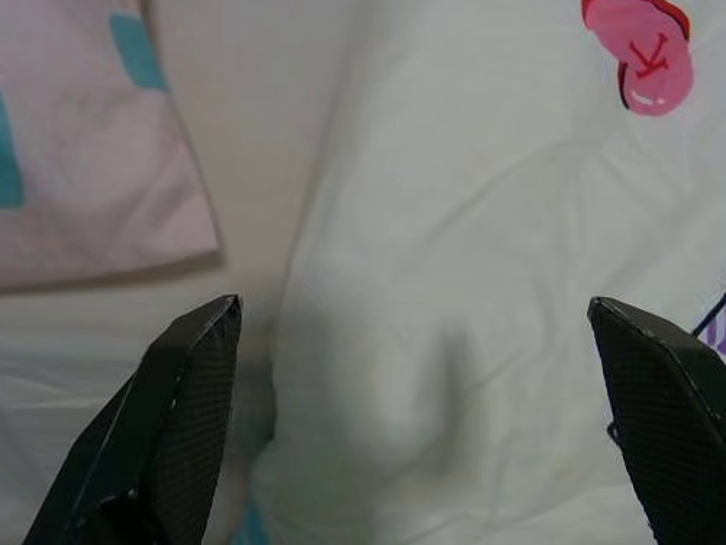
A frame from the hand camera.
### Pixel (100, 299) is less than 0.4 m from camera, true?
Yes

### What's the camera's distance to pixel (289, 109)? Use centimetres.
29.2 cm

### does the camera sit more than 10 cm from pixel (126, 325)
Yes

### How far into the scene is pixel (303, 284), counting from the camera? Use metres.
0.253 m

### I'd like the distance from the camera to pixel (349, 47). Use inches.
12.1 in

